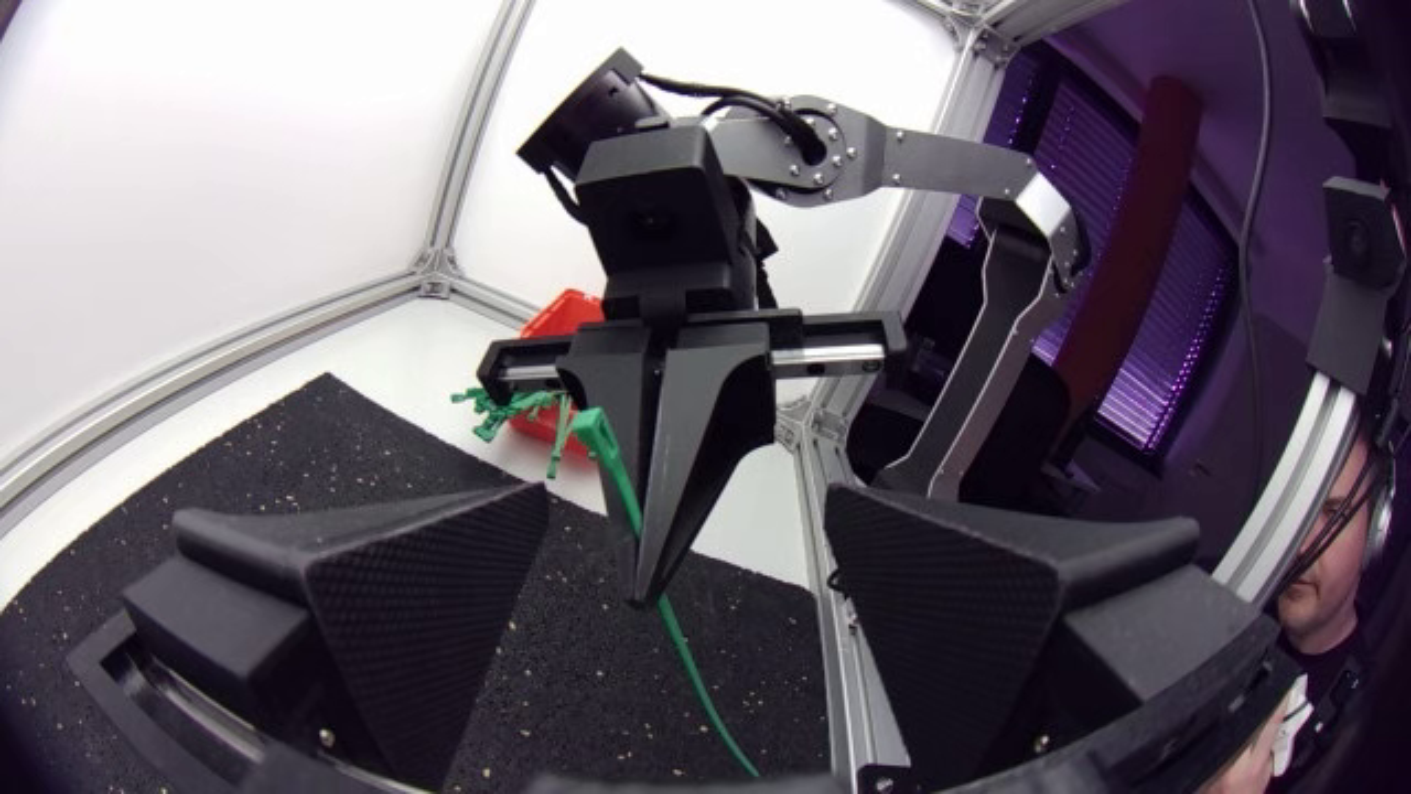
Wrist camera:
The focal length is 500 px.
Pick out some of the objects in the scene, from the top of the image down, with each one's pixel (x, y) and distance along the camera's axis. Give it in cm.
- red plastic bin: [567, 312], 67.4 cm
- black speckled mat: [580, 682], 29.1 cm

